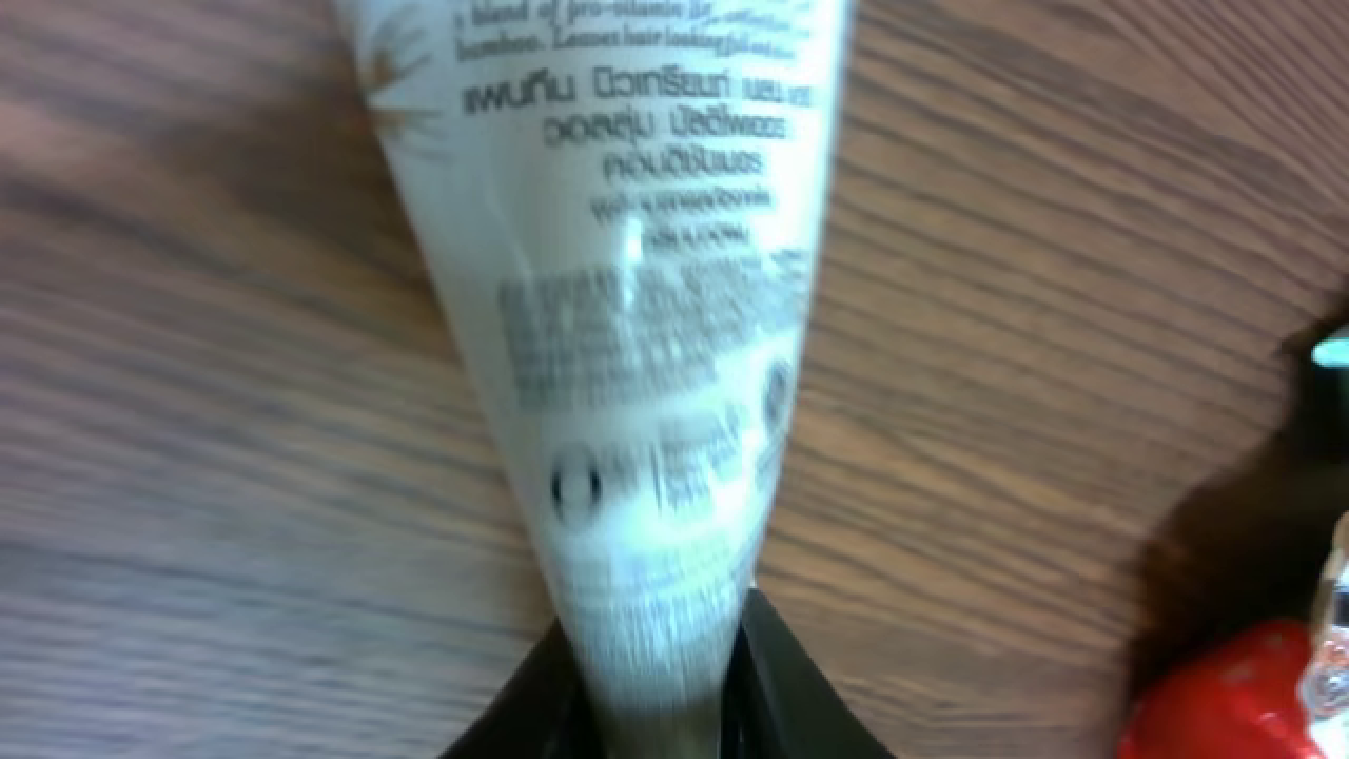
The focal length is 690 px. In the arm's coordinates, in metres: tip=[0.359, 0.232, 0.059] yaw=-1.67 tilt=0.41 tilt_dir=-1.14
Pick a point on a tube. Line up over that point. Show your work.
Tube: pixel (605, 129)
Where the gripper would land: (568, 473)
Offset right in the picture: about -0.010 m (as if seen from straight overhead; perspective puts the point's pixel right of the landing spot)
Offset up in the picture: about 0.063 m
Picture right, in the arm's axes = (cos(yaw), sin(yaw)) = (cos(-1.67), sin(-1.67)) = (-0.099, -0.995)
Picture up, in the arm's axes = (-sin(yaw), cos(yaw)) = (0.995, -0.099)
Move = offset right * picture right + offset up * picture up = -0.010 * (-0.099, -0.995) + 0.063 * (0.995, -0.099) = (0.064, 0.004) m
New position = tip + move = (0.359, 0.232) + (0.064, 0.004) = (0.423, 0.236) m
Length of the move = sqrt(0.064^2 + 0.004^2) = 0.064 m
Lined up before moving (within 0.02 m)? 0.064 >= 0.02, so no
